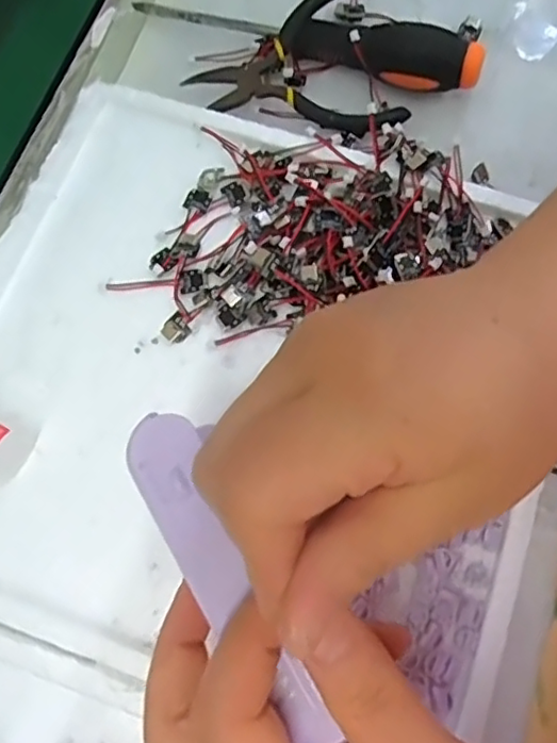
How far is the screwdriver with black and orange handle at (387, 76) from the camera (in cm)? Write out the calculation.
Endpoints: (132, 8), (479, 30)
Physical size ≈ 19.1 cm
Apparent size = sqrt((479 - 132)^2 + (30 - 8)^2) = 348 px
Focal length ≈ 640 px
Distance = focal length * physical size / apparent size = 640 * 19.1 / 348 = 35.1 cm
